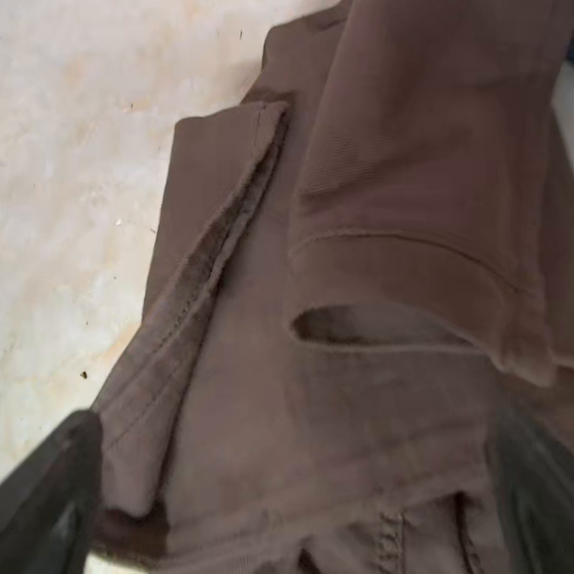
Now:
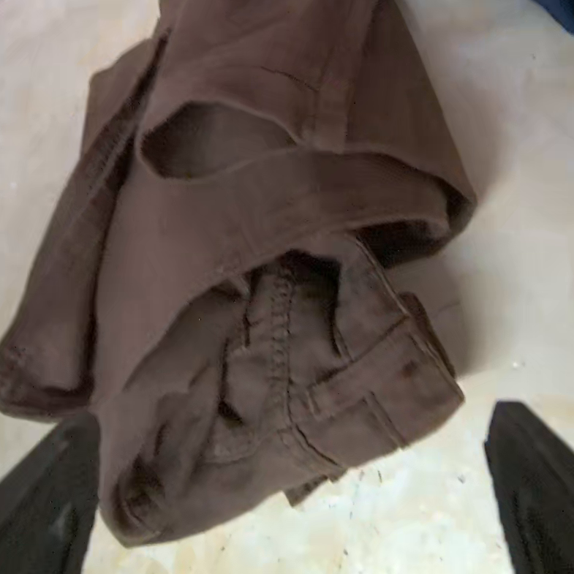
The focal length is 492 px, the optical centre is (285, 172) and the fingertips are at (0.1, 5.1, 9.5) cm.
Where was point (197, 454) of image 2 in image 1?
out of view
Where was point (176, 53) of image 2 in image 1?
[321, 165]
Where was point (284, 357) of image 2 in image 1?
[398, 549]
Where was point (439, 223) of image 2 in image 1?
out of view
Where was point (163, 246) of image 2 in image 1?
[294, 427]
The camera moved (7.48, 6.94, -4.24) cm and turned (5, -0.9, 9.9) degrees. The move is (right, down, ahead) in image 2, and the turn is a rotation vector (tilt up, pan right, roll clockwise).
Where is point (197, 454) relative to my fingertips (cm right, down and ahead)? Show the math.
Match in image 1: out of view, so can't triangulate
Estimated depth ≈ 24.7 cm
Right of the camera ≈ -4.4 cm
Down from the camera ≈ 13.2 cm
From the fingertips = (right, down, depth) - fingertips = (-4.4, 13.2, 24.7) - (0.1, 5.1, 9.5) = (-4.5, 8.1, 15.2) cm
Between the fingers? no
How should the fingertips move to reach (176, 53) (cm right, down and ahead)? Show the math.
Match in image 1: (321, 165)
Lens distortion: small
With the camera's turn undone = (321, 165) rotated by (-5, 0.9, -9.9) degrees = (331, 201)
Shift in x = 331 - 176 = 155 px
Pixels from centre = 331 - 285 = 46 px
Depth = (focal length * move right - pixels from centre * move ahead) / shift = (492 * 7.48 - 46 * (-4.24)) / 155 = (3680.16 - (-195.04)) / 155 = 3875.2 / 155 = 25.0 cm
Right of the camera ≈ -5.5 cm
Down from the camera ≈ -5.6 cm
From the fingertips = (right, down, depth) - fingertips = (-5.5, -5.6, 25.0) - (0.1, 5.1, 9.5) = (-5.6, -10.7, 15.5) cm
Between the fingers? no
